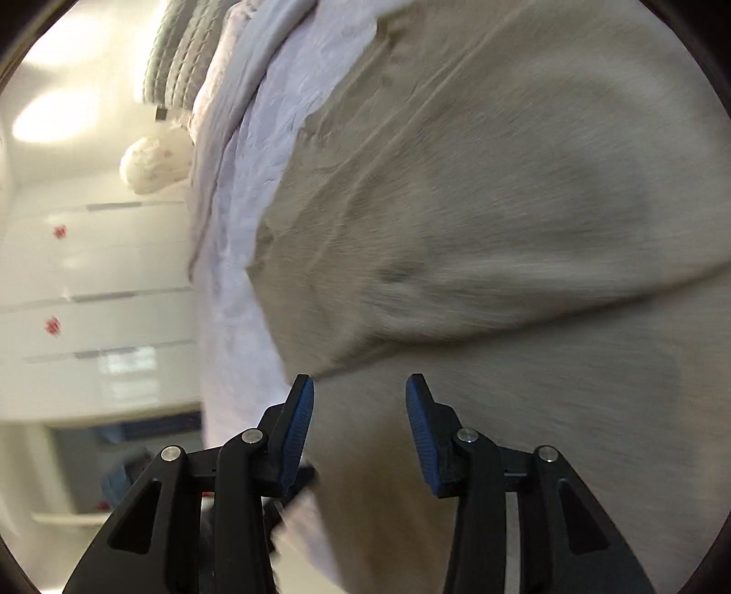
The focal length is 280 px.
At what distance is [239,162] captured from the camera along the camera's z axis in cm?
38.7

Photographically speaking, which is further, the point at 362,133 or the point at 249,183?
the point at 249,183

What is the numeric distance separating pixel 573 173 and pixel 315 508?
14.59 inches

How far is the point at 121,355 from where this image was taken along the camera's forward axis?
49.49 inches

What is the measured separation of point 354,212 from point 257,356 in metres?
0.259

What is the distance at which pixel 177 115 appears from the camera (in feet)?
3.616

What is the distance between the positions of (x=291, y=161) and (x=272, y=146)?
0.236 feet

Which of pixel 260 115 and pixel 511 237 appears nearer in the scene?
pixel 511 237

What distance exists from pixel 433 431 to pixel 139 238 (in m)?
2.082

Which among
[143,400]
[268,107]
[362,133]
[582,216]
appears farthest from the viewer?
[143,400]

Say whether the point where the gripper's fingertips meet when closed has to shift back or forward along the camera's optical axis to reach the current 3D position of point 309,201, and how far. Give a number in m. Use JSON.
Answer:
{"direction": "forward", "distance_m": 0.090}

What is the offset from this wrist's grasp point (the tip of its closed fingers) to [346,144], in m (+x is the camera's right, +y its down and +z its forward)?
(-0.008, -0.154, 0.048)

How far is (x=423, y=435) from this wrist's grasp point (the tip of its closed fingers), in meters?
0.048

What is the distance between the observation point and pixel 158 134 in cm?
122.0

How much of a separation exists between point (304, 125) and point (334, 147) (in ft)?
0.235

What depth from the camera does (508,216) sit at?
0.100 m

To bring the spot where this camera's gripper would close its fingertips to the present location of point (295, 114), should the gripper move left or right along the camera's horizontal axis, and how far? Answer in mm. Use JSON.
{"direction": "left", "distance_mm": 66}

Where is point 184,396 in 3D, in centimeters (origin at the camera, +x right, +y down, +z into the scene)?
(-105.8, 53.7, 144.1)

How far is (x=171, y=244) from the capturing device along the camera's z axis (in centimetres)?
158.0

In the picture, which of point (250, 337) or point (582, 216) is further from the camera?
point (250, 337)

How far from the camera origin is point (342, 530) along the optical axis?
0.226 metres

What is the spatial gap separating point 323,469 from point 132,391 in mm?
1705

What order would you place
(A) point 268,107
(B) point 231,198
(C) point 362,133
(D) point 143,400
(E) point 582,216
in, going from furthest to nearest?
(D) point 143,400 > (B) point 231,198 > (A) point 268,107 > (C) point 362,133 > (E) point 582,216

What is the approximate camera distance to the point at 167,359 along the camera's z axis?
1434mm

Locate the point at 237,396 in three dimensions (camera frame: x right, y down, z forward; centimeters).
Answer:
(-22.7, 16.4, 48.3)

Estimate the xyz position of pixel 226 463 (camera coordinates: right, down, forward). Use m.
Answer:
(-0.035, 0.041, 0.062)

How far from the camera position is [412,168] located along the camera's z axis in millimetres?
136
